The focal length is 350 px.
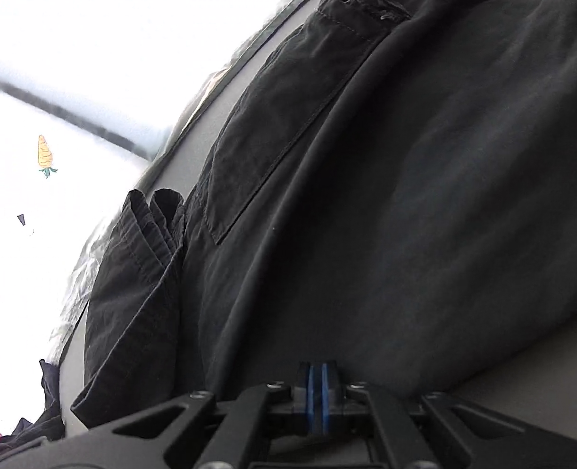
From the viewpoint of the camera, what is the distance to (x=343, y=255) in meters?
0.16

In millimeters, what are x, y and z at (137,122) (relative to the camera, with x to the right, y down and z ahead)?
(-201, -153, 421)

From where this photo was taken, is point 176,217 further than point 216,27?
No

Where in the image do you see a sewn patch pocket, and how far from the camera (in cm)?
[276,143], 20.0 cm

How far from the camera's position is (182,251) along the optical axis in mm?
272

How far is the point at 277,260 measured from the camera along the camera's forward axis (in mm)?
184

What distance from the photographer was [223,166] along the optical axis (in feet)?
0.75

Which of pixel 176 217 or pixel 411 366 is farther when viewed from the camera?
pixel 176 217

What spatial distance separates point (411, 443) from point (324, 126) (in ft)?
0.47

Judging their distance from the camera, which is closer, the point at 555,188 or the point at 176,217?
the point at 555,188

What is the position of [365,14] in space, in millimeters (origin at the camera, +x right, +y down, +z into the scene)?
(38, -122, 161)

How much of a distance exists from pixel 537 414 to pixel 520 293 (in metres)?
0.05

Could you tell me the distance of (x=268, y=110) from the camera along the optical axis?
199mm

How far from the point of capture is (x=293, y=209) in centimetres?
17.7

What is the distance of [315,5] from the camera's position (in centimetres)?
35.5

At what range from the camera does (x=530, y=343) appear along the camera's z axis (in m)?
0.09

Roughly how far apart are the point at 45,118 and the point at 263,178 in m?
0.36

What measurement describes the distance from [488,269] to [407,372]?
47 millimetres
